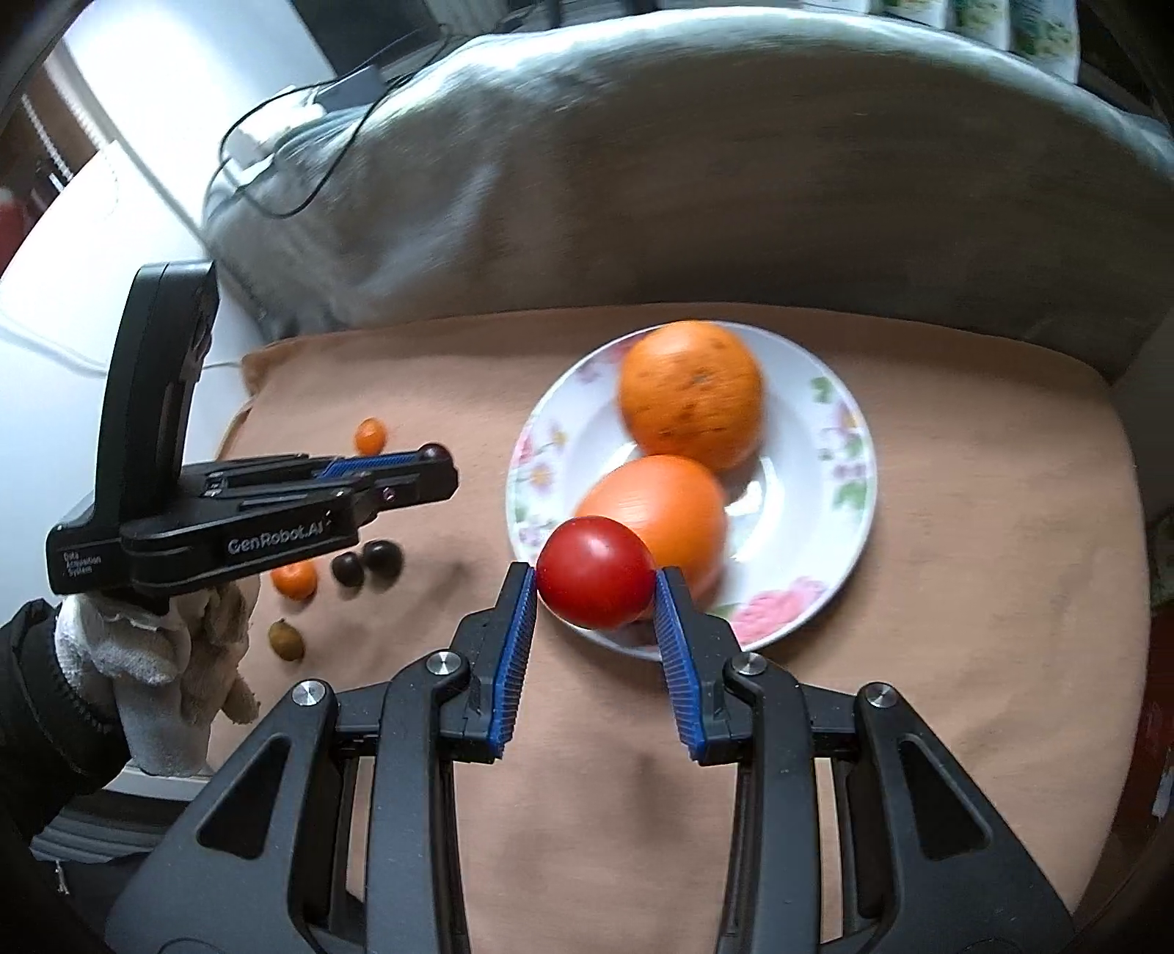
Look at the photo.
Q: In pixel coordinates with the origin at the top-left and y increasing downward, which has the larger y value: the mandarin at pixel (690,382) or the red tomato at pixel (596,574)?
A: the red tomato
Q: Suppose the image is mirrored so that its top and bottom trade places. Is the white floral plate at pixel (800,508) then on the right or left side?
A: right
